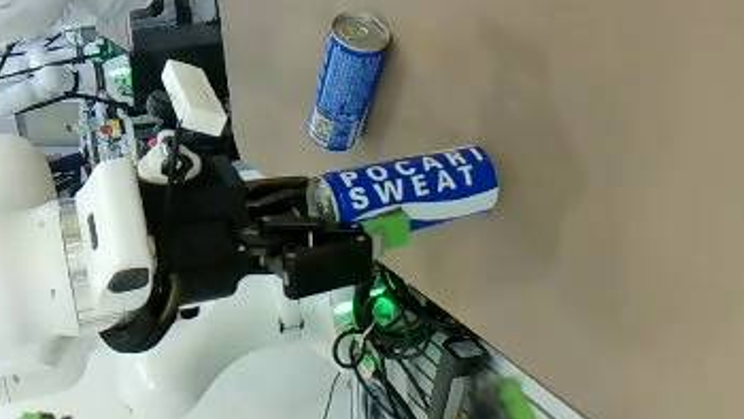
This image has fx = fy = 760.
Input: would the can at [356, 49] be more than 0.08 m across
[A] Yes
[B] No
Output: [B] No
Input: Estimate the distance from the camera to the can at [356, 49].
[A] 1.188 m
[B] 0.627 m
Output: [B] 0.627 m
